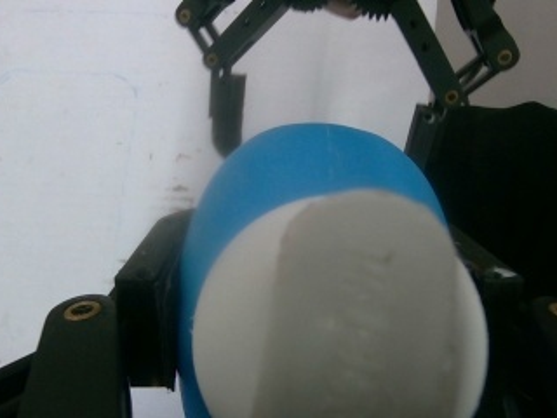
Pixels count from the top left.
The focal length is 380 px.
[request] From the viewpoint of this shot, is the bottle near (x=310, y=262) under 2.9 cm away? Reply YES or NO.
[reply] NO.
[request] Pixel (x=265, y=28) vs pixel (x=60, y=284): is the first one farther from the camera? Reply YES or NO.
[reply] NO.
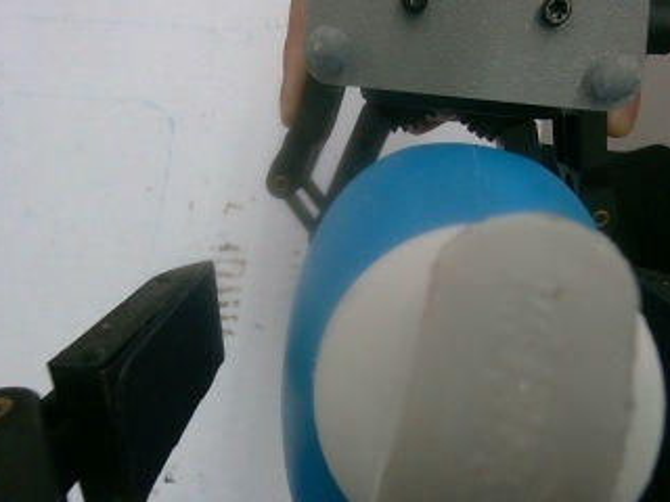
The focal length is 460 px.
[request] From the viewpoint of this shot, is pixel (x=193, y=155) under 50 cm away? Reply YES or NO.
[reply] YES.
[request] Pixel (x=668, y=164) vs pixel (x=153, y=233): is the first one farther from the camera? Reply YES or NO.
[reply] YES.
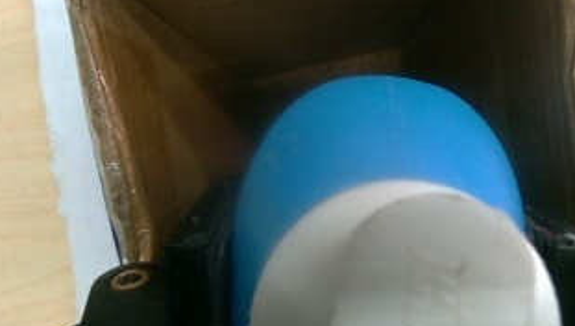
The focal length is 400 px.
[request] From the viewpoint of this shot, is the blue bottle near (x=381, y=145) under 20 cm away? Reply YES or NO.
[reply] YES.
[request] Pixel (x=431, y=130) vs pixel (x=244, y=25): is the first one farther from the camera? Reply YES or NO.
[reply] NO.
